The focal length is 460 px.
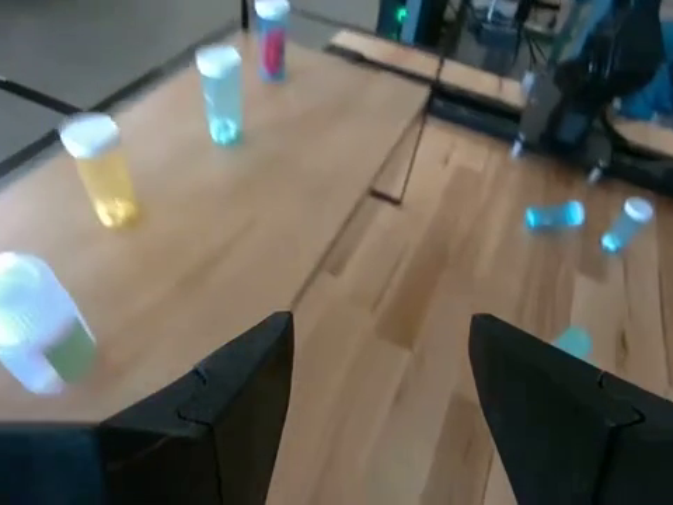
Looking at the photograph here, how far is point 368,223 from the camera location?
0.497m

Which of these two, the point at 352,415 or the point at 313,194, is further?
the point at 352,415

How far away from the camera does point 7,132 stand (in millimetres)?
1860

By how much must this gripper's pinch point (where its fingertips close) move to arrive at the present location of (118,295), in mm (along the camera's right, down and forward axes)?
(-128, 3, 133)

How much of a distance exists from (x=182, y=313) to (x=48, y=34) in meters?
2.832

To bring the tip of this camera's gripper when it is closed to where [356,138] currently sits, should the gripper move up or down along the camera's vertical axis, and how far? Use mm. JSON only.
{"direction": "up", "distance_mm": 108}

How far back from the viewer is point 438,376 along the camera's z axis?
1.257 ft

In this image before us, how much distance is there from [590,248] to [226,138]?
1.357ft

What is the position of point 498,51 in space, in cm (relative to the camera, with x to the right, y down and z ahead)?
(86.9, -107.8, 240.6)

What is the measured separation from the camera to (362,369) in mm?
381

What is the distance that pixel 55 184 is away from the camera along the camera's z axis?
11.54 inches

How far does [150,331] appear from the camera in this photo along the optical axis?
0.229 metres

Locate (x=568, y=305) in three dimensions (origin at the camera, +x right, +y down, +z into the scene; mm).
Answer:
(234, 53, 449)

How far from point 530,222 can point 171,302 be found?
41.5cm

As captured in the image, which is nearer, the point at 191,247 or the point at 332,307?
the point at 191,247

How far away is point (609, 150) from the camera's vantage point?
0.586 m

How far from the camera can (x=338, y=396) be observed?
36.3 cm

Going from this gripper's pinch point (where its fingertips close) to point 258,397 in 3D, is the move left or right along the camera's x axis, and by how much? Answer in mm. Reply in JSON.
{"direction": "left", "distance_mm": 26}

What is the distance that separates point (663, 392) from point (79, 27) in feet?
9.774

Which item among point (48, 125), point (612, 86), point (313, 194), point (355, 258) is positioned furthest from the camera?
point (48, 125)

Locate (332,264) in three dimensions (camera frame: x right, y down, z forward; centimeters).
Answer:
(-0.3, 1.2, 45.5)

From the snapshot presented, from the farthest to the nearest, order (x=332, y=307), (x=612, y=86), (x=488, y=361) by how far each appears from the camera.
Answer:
(x=612, y=86)
(x=332, y=307)
(x=488, y=361)

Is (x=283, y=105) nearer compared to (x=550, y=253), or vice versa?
(x=283, y=105)

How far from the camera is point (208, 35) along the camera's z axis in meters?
2.545

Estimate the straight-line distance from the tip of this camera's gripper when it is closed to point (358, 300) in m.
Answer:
0.320

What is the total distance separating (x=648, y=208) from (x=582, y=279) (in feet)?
0.338

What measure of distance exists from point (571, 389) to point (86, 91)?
2453 mm
